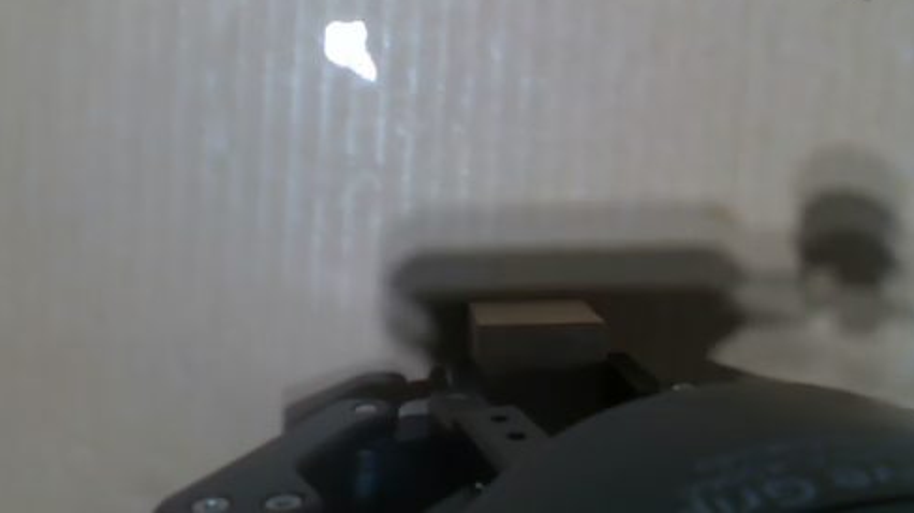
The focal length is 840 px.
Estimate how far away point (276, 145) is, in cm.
23.2
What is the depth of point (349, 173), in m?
0.233
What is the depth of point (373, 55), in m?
0.232
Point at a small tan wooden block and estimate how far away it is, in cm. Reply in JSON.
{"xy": [532, 334], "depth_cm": 19.1}
